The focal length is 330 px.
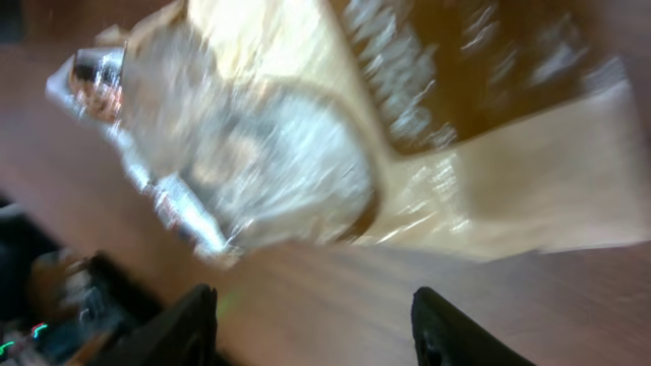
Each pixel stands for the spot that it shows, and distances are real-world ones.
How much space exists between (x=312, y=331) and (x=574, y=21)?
0.666ft

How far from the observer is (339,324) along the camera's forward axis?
0.643 ft

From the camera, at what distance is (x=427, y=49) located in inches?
3.79

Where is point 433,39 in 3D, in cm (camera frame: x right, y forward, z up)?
(3.2, 9.5, 4.1)

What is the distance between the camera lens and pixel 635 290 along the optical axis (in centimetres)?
10.9

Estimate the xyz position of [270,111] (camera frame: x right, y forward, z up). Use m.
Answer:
(-0.020, 0.129, 0.027)

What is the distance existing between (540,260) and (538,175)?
0.112 ft

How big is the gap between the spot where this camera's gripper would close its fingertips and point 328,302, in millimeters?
106

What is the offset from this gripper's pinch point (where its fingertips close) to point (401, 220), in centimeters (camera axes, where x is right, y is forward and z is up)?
(3.1, 3.4, 2.0)

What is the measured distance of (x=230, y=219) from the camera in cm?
16.3

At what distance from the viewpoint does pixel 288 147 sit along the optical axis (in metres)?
0.135

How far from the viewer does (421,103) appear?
0.336 feet

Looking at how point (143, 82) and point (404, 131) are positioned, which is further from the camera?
point (143, 82)

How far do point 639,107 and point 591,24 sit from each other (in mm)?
27

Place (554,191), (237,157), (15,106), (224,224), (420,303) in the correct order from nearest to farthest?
(420,303)
(554,191)
(237,157)
(224,224)
(15,106)

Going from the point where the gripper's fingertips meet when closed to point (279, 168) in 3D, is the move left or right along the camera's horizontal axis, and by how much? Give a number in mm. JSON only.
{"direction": "left", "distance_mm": 18}

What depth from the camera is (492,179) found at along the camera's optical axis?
0.113 m

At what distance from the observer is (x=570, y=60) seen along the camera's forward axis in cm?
9.5

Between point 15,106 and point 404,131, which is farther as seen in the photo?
point 15,106

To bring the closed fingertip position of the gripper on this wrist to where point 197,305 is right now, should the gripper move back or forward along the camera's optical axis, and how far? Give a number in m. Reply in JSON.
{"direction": "back", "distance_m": 0.019}

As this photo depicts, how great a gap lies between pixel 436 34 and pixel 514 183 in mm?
59

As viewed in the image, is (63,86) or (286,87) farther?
(63,86)

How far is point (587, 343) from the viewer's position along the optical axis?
12.4cm

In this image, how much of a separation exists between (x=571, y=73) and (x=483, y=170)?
3.7 centimetres

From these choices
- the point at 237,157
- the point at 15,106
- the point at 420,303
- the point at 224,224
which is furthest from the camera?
the point at 15,106

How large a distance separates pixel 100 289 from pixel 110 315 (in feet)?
0.115

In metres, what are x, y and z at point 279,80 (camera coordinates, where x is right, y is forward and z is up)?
(-0.016, 0.120, 0.037)
